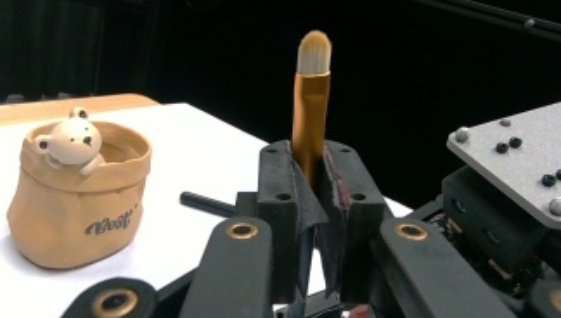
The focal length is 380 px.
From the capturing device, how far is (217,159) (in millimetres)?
463

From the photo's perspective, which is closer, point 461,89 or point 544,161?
point 544,161

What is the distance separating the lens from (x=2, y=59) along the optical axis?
1814 millimetres

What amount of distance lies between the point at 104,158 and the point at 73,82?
2.302 m

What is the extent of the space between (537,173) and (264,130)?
1234mm

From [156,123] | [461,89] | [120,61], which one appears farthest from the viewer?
[120,61]

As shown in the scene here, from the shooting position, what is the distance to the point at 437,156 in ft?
3.664

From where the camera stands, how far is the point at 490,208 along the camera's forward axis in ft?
0.506

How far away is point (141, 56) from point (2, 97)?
1041 millimetres

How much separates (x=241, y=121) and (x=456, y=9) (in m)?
0.774

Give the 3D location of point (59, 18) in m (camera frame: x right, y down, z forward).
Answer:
(-1.202, -0.769, 1.985)

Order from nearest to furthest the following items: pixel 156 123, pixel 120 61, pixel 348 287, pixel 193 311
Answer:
1. pixel 193 311
2. pixel 348 287
3. pixel 156 123
4. pixel 120 61

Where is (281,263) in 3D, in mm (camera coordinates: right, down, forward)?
(0, 22, 81)

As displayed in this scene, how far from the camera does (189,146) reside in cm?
47.2

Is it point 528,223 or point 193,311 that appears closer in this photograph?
point 193,311

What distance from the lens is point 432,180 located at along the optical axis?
113.6cm

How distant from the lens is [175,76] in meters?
1.515

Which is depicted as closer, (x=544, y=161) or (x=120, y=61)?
(x=544, y=161)

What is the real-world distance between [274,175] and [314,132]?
0.018 metres

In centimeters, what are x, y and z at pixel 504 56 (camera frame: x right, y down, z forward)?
(58.5, -27.0, 99.5)

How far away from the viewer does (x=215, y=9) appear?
1.385 metres

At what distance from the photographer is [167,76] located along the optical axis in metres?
1.534

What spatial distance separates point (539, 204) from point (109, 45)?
4.899 ft
